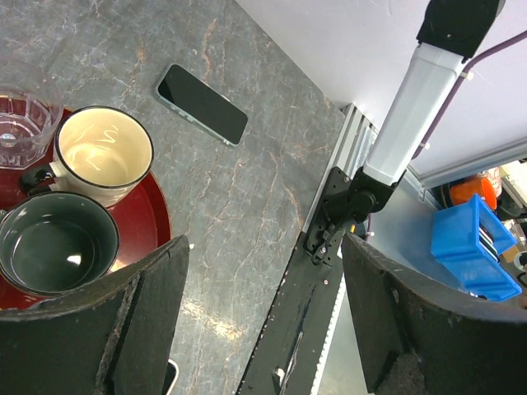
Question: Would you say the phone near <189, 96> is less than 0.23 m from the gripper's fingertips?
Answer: Nope

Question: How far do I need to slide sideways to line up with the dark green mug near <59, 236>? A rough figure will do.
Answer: 0.22 m to the left

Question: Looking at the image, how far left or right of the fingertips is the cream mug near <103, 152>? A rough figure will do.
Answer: 0.19 m to the left

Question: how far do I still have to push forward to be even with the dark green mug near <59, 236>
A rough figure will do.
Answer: 0.10 m

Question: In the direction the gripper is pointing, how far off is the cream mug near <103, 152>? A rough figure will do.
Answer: 0.20 m

